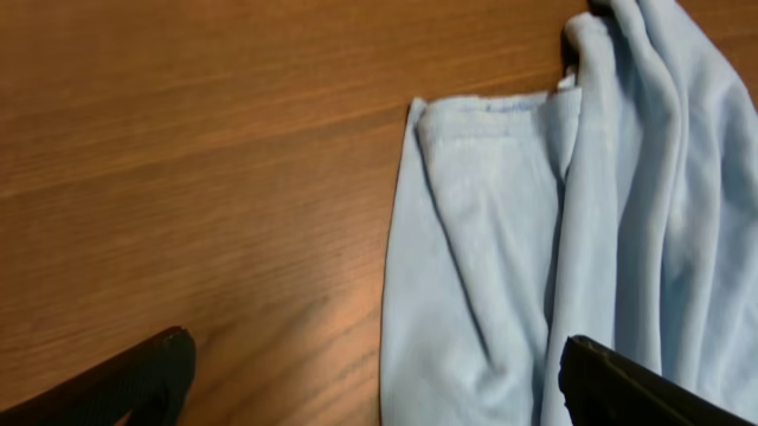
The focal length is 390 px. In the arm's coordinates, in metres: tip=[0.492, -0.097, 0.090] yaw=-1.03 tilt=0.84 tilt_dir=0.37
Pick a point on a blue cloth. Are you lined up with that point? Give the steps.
Blue cloth: at (575, 231)
Going straight down, the gripper lands at: (338, 354)
Gap right in the picture ≈ 0.127 m
Gap up in the picture ≈ 0.066 m
Picture right, in the arm's axes = (cos(yaw), sin(yaw)) = (cos(-1.03), sin(-1.03)) = (0.515, -0.857)
Picture up, in the arm's axes = (-sin(yaw), cos(yaw)) = (0.857, 0.515)
Move = gap right × picture right + gap up × picture up = 0.127 × (0.515, -0.857) + 0.066 × (0.857, 0.515) = (0.122, -0.075) m
Target = tip + move = (0.492, -0.097) + (0.122, -0.075) = (0.614, -0.172) m
Distance to move = √(0.122² + (-0.075)²) = 0.143 m
Lined up (within 0.02 m)? 0.143 ≥ 0.02, so no
